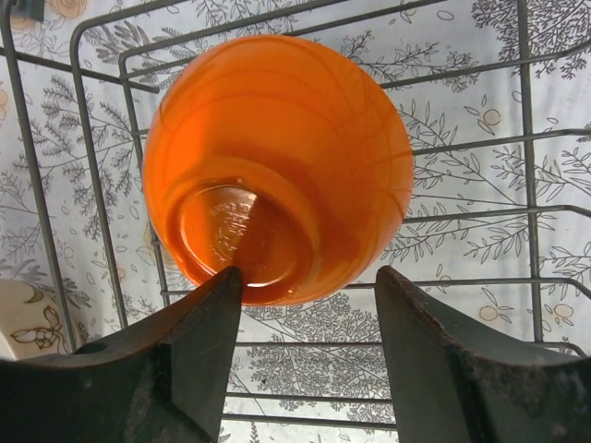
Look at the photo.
How wide is the orange bowl seen at (275, 166) from the gripper's point of view, in inches?
Answer:
3.9
camera to the orange bowl seen at (275, 166) distance pls
Answer in inches.
Answer:
5.0
Estimate the distance between the camera and the pale bowl seen at (17, 315). Answer in inches.
Answer:
8.9
